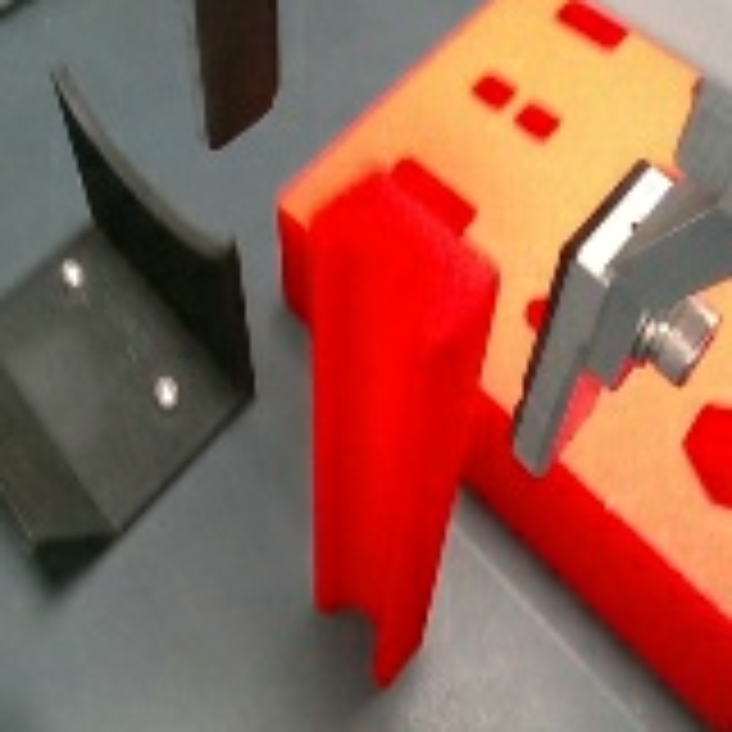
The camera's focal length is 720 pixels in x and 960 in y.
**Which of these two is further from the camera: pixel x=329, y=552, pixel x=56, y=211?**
It's pixel x=56, y=211.

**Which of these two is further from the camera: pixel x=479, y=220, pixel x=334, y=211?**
It's pixel x=479, y=220.

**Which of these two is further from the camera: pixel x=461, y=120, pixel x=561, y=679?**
It's pixel x=461, y=120.

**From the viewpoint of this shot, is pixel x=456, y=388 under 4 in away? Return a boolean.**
False

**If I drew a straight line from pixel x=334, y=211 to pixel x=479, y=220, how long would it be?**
Straight line: 6.1 in.

